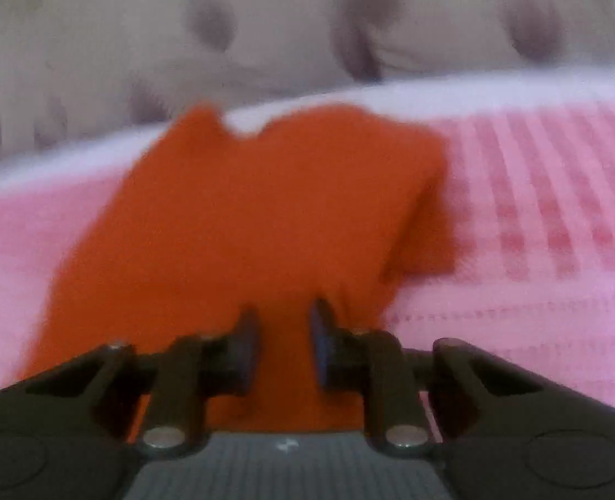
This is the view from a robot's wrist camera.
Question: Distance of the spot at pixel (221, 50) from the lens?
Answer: Roughly 396 millimeters from the viewpoint.

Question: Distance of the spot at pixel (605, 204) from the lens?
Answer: Roughly 198 millimeters from the viewpoint.

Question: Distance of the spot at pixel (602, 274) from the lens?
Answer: Roughly 168 millimeters from the viewpoint.

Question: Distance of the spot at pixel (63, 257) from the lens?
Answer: Roughly 311 millimeters from the viewpoint.

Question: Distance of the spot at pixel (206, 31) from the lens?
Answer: Roughly 384 millimeters from the viewpoint.

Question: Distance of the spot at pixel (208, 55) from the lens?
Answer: Roughly 404 millimeters from the viewpoint.

